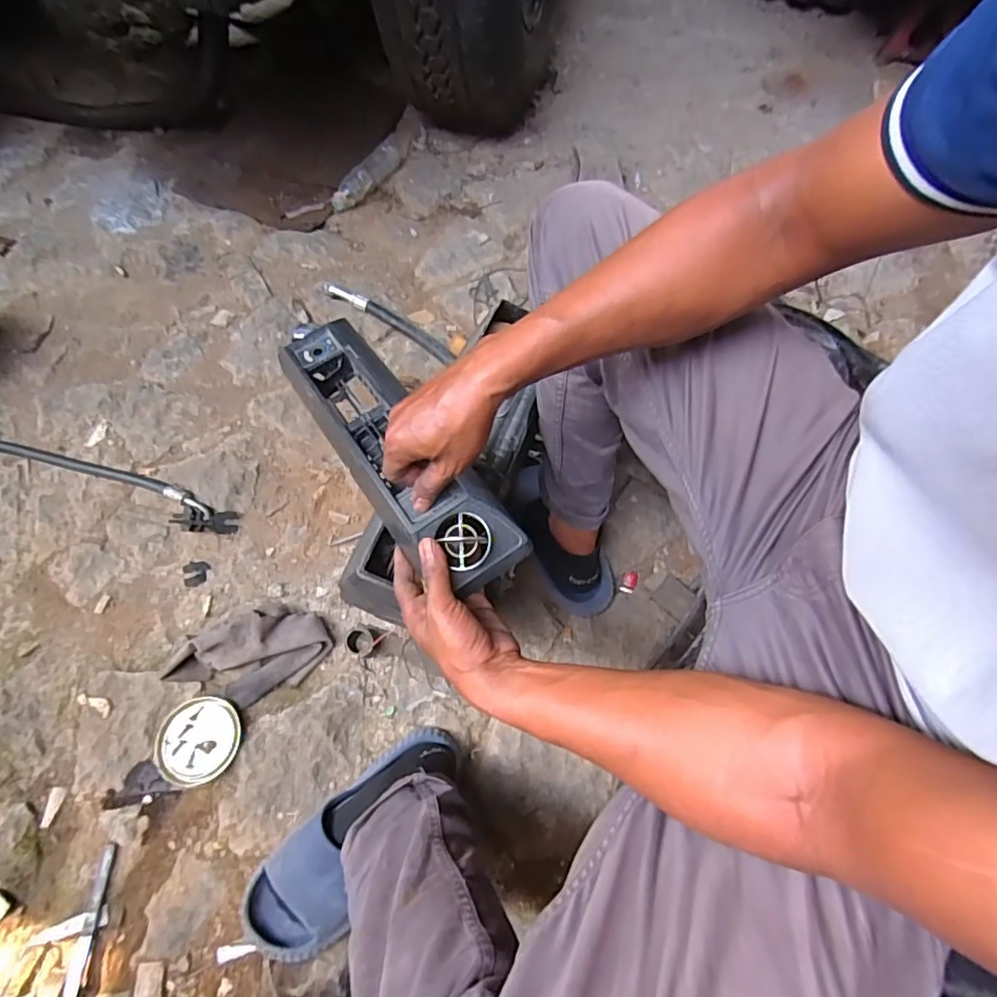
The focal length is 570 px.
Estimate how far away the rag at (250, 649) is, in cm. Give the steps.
Edges: (171, 681), (314, 612)
True span ≈ 21.8 cm
Span in the image = sqrt((314 - 171)^2 + (681 - 612)^2) = 159 px
Depth = focal length * true span / span in the image = 570 * 21.8 / 159 = 78.2 cm
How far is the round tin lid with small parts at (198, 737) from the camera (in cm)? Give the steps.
Edges: (198, 697), (198, 787)
True span ≈ 11.9 cm
Span in the image = 787 - 697 = 90 px
Depth = focal length * true span / span in the image = 570 * 11.9 / 90 = 75.4 cm
